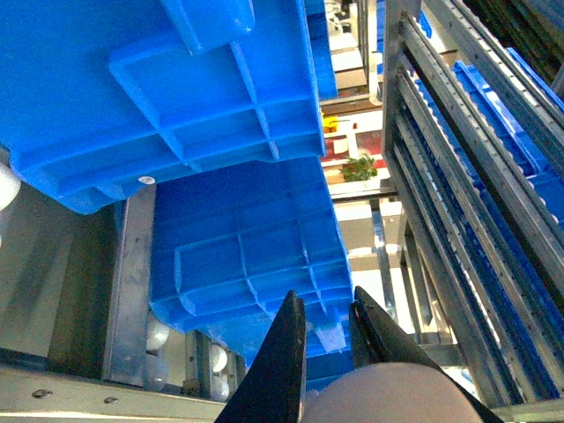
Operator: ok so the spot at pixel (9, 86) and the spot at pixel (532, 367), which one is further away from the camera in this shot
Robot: The spot at pixel (532, 367) lies farther out.
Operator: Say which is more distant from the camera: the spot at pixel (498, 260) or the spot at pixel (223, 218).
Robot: The farther one is the spot at pixel (498, 260).
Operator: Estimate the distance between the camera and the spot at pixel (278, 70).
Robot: Estimated at 0.152 meters.
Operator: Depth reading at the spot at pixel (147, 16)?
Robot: Depth: 0.121 meters.
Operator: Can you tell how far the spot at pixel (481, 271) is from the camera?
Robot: Approximately 0.767 meters.
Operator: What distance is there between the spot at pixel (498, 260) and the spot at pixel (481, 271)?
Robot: That's roughly 0.076 meters.
